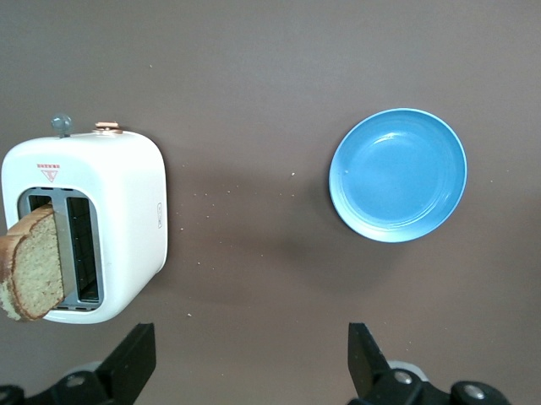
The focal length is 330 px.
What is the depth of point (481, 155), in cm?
48.9
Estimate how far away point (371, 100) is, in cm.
47.4
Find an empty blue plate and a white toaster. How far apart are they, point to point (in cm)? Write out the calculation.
Empty blue plate: at (397, 175), depth ≈ 49.3 cm
White toaster: at (85, 229), depth ≈ 38.3 cm
Difference across the image ≈ 41.5 cm
Depth difference = 49.3 − 38.3 = 11.0 cm
Straight-line distance = √(difference across the image² + depth difference²) = √(41.5² + 11.0²) = 42.9 cm
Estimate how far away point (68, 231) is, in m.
0.366
